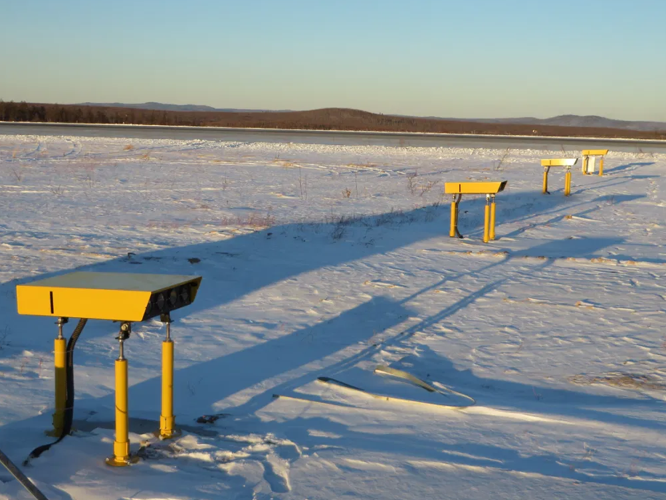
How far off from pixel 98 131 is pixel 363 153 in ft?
63.3

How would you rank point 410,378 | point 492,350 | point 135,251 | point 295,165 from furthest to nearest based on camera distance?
point 295,165, point 135,251, point 492,350, point 410,378

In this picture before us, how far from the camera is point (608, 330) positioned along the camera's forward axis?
25.8 ft

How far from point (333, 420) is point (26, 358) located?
291 cm

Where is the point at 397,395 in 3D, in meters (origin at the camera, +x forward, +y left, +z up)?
(5.78, -0.50, -1.13)

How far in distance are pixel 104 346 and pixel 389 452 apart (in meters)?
3.42

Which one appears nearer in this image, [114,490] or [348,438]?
[114,490]

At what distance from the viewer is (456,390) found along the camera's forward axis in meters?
6.07

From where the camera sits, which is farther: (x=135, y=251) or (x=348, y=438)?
(x=135, y=251)

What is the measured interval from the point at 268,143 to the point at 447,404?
33.8 metres

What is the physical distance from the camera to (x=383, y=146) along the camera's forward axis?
38307mm

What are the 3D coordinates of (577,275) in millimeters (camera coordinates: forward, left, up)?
(10373, -3404, -357)

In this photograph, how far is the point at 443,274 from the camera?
33.7 ft

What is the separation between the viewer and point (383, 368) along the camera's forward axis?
637 cm

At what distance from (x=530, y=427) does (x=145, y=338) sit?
12.4ft

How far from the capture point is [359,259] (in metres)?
11.1

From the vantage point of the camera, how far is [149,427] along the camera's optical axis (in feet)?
16.1

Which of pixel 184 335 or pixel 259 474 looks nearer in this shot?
pixel 259 474

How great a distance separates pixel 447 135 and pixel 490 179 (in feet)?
114

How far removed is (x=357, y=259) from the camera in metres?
11.1

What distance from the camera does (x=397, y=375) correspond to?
621cm

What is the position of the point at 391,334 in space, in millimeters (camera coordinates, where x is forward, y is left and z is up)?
(7665, -600, -868)

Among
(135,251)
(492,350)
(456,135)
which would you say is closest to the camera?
(492,350)
